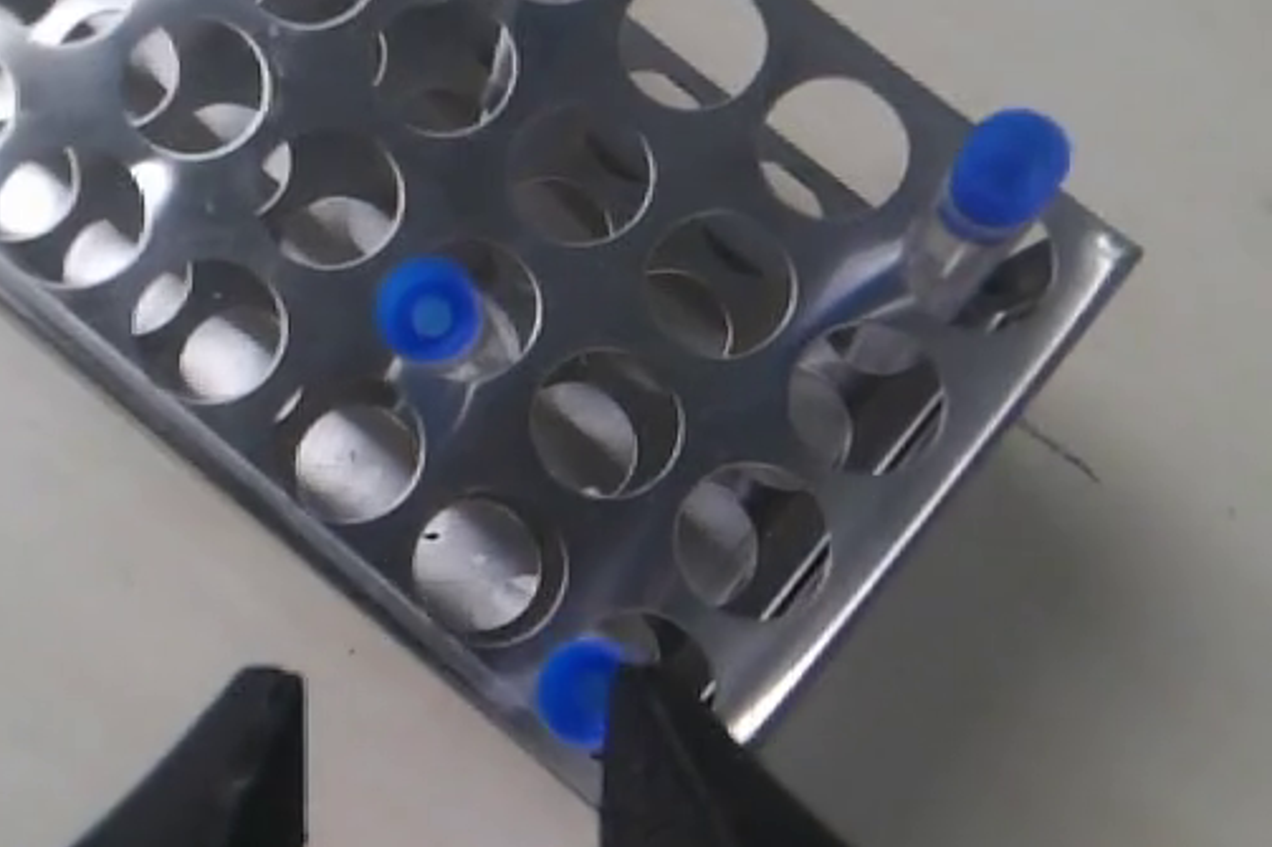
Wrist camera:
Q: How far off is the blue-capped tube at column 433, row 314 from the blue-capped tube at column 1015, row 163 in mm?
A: 72
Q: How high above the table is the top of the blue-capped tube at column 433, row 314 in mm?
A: 118
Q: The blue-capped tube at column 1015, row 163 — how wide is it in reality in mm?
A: 12
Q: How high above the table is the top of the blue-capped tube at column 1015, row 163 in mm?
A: 119
